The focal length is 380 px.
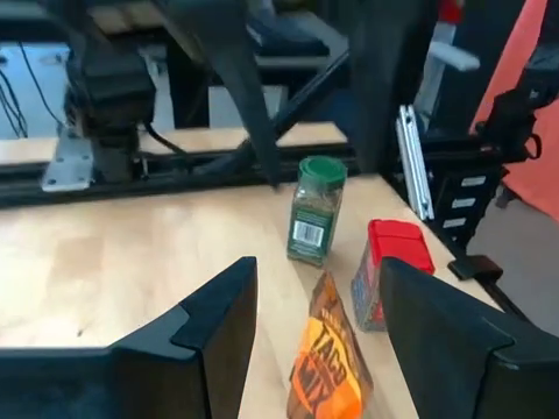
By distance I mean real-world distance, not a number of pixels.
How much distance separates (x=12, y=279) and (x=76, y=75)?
203 mm

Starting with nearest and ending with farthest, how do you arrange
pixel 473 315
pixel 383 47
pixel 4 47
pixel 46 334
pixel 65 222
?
pixel 473 315 → pixel 383 47 → pixel 46 334 → pixel 65 222 → pixel 4 47

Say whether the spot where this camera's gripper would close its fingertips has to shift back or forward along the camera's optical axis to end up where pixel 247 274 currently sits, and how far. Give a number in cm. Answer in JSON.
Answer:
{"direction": "back", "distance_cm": 1.8}

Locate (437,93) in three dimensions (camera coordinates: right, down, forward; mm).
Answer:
(926, -679, 2199)

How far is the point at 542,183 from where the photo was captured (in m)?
1.95

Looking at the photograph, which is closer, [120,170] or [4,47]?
[120,170]

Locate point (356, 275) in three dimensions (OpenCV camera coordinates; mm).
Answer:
(75, 64, 363)

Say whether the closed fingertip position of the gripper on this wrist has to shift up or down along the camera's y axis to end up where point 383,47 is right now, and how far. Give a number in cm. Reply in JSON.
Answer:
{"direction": "up", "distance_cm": 8.1}

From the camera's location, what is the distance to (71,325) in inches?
12.44

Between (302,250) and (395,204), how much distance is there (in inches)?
7.27

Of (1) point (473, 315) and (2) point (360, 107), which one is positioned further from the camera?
(2) point (360, 107)

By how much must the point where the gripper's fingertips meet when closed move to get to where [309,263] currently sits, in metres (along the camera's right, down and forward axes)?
(0.021, 0.037, 0.288)

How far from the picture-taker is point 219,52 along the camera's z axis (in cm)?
14.1

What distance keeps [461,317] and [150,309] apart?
31.5 centimetres

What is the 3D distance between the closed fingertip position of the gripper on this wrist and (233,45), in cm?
9.1

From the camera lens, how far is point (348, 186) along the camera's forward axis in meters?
0.53

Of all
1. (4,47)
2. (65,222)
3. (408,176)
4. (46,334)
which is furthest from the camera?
(4,47)

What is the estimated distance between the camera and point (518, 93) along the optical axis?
57.4 centimetres

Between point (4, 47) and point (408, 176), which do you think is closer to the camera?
point (408, 176)

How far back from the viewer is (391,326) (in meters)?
0.10

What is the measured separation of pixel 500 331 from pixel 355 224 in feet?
1.32

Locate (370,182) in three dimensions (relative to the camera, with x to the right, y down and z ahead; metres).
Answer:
(0.133, -0.039, 0.545)

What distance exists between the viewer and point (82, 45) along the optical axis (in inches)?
14.28

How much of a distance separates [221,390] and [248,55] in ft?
0.38

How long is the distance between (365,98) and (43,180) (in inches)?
16.90

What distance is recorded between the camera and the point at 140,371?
0.128 feet

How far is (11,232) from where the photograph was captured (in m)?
0.40
